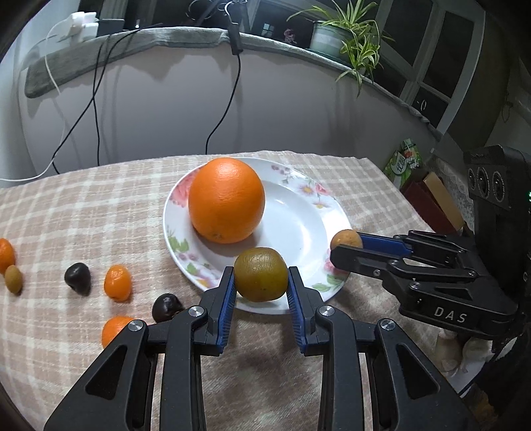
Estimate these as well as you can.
Can I get the width of the greenish-brown round fruit @ (x=261, y=274) (millimetres)?
Answer:
30 millimetres
How far away from the viewer does the white flowered plate sit (millimetres)?
Answer:
215 millimetres
Which of the large orange and the greenish-brown round fruit @ (x=261, y=274) is at the greater distance from the camera?
Answer:
the large orange
Give me the range from the camera to the smaller tan round fruit @ (x=345, y=239). Use millimetres.
Answer:
148 millimetres
